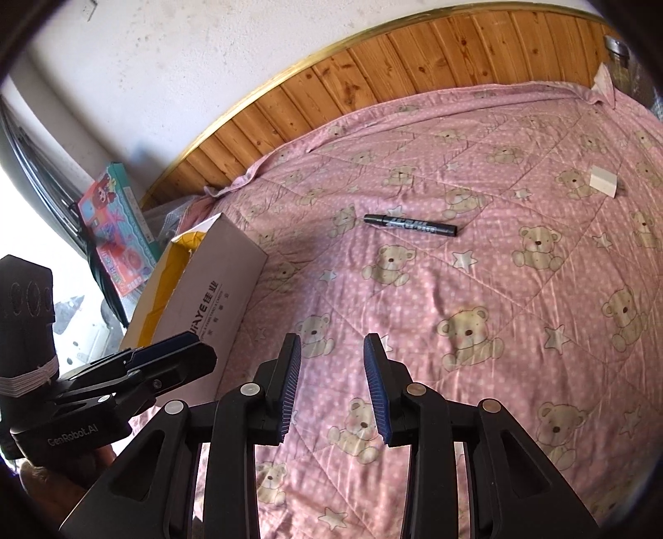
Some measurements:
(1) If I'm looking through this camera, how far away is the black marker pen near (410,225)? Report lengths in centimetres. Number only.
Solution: 29.6
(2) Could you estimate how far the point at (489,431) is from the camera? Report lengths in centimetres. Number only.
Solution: 5.2
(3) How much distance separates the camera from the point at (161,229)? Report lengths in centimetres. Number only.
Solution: 78.0
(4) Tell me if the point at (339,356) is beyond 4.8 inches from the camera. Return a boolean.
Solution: True
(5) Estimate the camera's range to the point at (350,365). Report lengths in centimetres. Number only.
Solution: 24.9
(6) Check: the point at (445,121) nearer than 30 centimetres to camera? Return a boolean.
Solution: False
